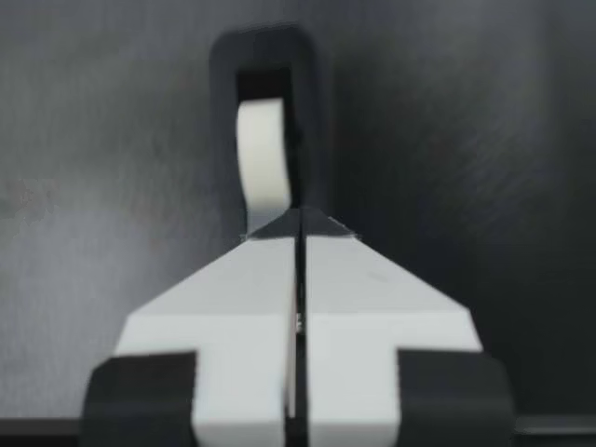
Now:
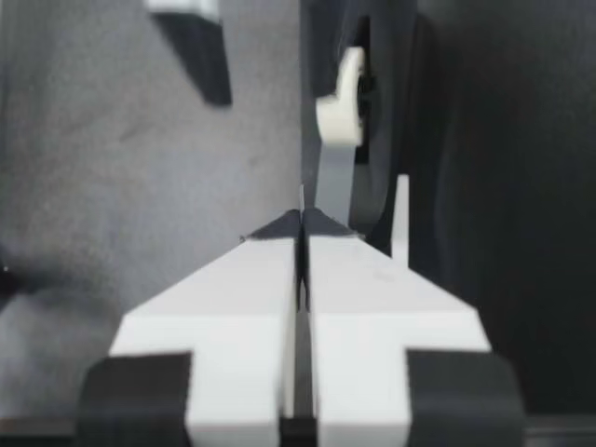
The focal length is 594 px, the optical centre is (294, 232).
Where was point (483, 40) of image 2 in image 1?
[402, 95]
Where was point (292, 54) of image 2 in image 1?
[195, 117]
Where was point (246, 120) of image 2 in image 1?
[144, 192]
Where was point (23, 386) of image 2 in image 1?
out of view
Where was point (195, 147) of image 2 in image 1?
[81, 227]
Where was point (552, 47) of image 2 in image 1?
[472, 99]
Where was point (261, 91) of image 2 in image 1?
[160, 159]
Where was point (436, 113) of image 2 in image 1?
[362, 171]
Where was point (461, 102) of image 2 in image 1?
[387, 159]
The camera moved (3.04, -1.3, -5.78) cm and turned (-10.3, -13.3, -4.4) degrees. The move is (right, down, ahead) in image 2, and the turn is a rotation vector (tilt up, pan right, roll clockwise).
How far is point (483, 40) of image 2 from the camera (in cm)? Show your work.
Match in image 1: (402, 95)
Lens distortion: small
Without the rotation = (402, 95) rotated by (10.3, 13.3, 4.4) degrees = (583, -24)
Disparity in x = 583 − 483 = 100 px
Pixels from centre = 583 − 294 = 289 px
Depth = (focal length × move right − pixels from centre × move ahead) ÷ disparity = (594 × 3.04 − 289 × (-5.78)) ÷ 100 = (1805.76 − (-1670.42)) ÷ 100 = 3476.18 ÷ 100 = 34.8 cm
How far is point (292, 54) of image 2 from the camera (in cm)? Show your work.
Match in image 1: (195, 117)
Lens distortion: small
Without the rotation = (195, 117) rotated by (10.3, 13.3, 4.4) degrees = (346, 0)
Disparity in x = 346 − 292 = 54 px
Pixels from centre = 346 − 294 = 52 px
Depth = (focal length × move right − pixels from centre × move ahead) ÷ disparity = (594 × 3.04 − 52 × (-5.78)) ÷ 54 = (1805.76 − (-300.56)) ÷ 54 = 2106.32 ÷ 54 = 39.0 cm
